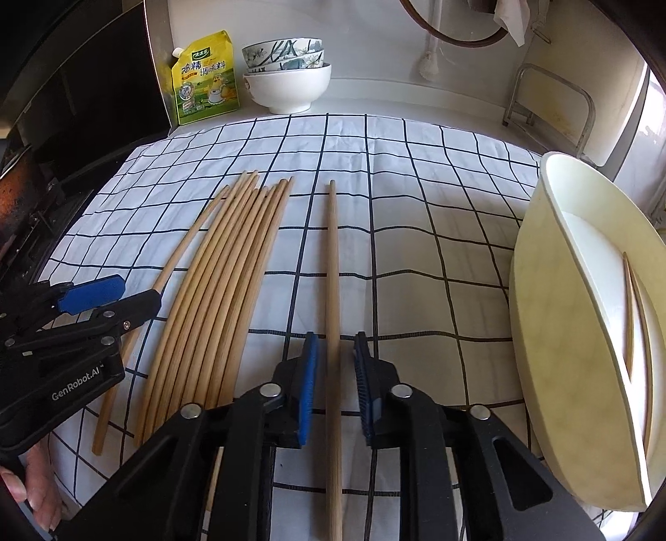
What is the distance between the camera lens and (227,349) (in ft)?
0.402

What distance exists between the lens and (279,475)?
89 mm

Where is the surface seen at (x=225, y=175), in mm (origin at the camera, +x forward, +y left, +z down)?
(219, 107, -107)

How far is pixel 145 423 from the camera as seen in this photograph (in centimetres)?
9.5

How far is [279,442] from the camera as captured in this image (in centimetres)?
6.4

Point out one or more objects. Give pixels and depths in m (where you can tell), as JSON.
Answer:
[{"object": "cream oval bin", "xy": [583, 333]}, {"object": "lone chopstick", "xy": [333, 271], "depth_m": 0.151}]

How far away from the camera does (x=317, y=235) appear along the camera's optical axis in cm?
16.9

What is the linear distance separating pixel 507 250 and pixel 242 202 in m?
0.214

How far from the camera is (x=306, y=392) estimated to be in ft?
0.260

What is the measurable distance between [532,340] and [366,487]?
0.101 m

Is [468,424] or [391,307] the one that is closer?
[468,424]

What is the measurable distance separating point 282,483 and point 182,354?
85 mm

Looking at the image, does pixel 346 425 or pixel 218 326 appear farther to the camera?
pixel 218 326

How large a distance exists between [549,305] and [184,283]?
7.83 inches

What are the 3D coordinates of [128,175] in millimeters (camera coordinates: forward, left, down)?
(239, 279, -148)

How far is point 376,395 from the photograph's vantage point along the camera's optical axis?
0.251 ft

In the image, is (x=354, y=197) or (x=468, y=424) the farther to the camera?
(x=354, y=197)

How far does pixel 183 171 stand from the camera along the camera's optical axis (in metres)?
0.233
